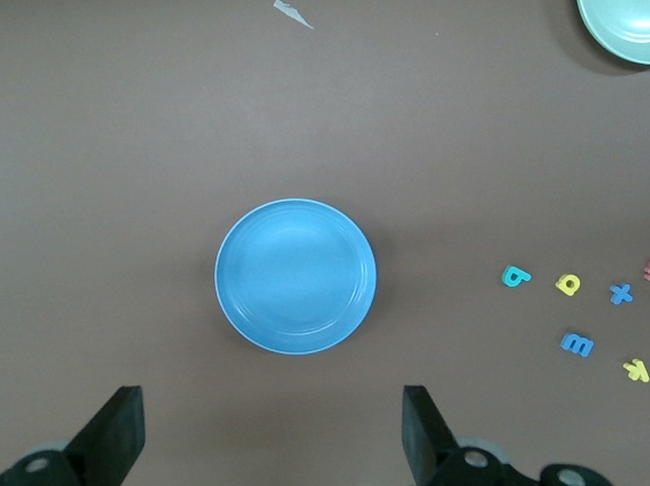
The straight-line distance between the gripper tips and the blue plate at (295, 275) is 15.5 inches.
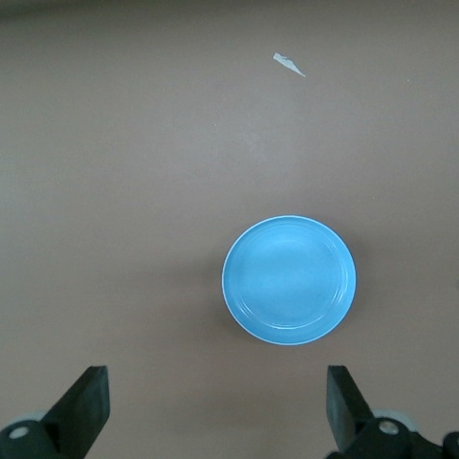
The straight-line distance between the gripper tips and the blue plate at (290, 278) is 16.2 inches.
